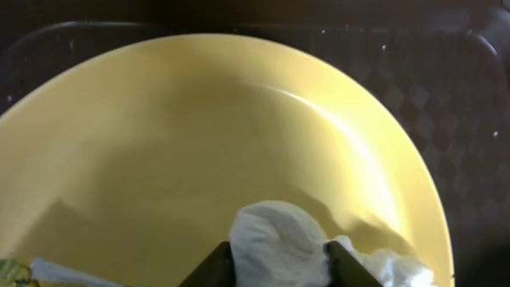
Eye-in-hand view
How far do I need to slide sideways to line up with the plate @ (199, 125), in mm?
Looks like 33 millimeters left.
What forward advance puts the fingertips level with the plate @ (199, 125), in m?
Roughly 0.046 meters.
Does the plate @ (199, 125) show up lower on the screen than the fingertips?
No.
